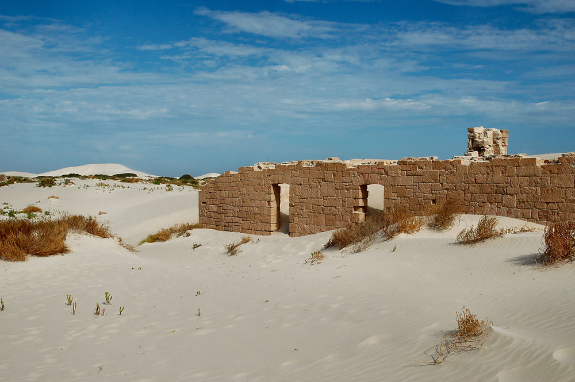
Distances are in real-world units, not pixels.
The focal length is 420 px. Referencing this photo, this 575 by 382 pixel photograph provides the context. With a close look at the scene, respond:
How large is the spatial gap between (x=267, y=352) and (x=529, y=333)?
2.70 meters

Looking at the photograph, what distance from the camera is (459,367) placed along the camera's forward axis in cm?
362

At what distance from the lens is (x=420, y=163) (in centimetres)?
1248

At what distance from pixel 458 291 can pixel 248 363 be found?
3513 mm

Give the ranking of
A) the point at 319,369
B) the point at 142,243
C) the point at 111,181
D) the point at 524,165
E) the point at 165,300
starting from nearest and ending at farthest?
the point at 319,369 < the point at 165,300 < the point at 524,165 < the point at 142,243 < the point at 111,181

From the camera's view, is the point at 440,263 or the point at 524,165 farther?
the point at 524,165

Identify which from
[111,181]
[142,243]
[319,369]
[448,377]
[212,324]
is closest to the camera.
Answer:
[448,377]

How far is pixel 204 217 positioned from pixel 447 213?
992 cm

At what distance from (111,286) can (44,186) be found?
24.2 metres

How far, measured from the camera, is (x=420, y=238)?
994 cm

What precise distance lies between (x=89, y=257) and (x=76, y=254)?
1.04ft

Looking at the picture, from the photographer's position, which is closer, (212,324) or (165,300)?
(212,324)

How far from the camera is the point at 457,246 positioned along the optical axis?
8.89 meters

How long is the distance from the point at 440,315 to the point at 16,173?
80444 millimetres

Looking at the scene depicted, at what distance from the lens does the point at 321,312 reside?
6.25 m

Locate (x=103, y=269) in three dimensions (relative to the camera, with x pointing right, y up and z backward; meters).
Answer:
(-4.16, -1.78, -9.61)

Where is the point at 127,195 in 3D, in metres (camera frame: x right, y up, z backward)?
(-10.51, -0.27, -27.98)

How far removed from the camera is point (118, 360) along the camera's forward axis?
4922 millimetres

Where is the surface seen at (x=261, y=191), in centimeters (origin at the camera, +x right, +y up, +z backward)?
(-96, 0, -1557)

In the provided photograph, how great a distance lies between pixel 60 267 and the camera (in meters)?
9.34

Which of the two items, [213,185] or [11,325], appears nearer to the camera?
[11,325]

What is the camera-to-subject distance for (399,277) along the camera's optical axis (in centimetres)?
777

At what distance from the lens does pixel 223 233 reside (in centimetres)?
1611
